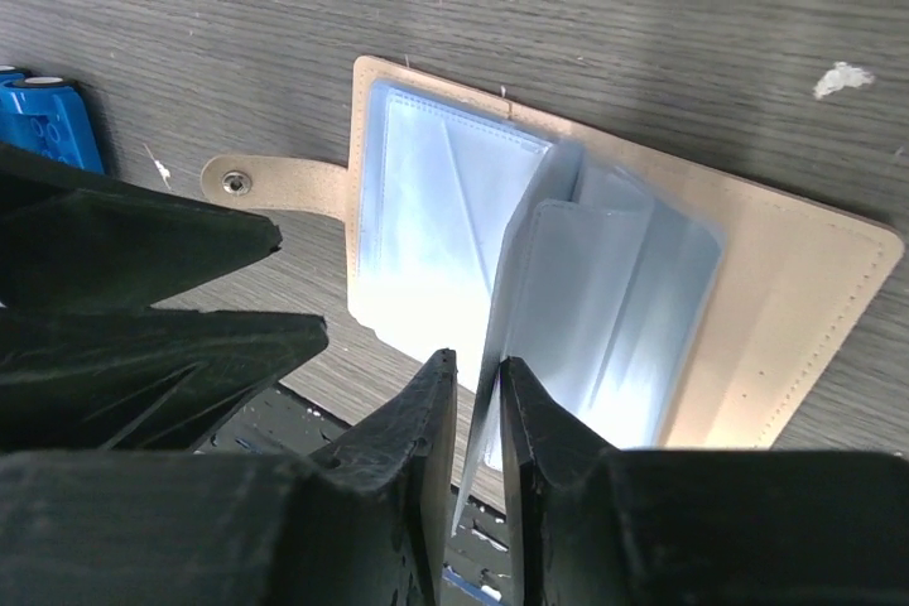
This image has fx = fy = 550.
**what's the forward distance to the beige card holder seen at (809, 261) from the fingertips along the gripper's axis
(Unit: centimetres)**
1.1 centimetres.

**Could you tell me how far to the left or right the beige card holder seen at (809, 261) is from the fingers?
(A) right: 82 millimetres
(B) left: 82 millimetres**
(A)

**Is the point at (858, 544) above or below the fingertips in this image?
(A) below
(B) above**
(A)

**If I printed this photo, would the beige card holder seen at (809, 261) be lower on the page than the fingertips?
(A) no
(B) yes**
(A)

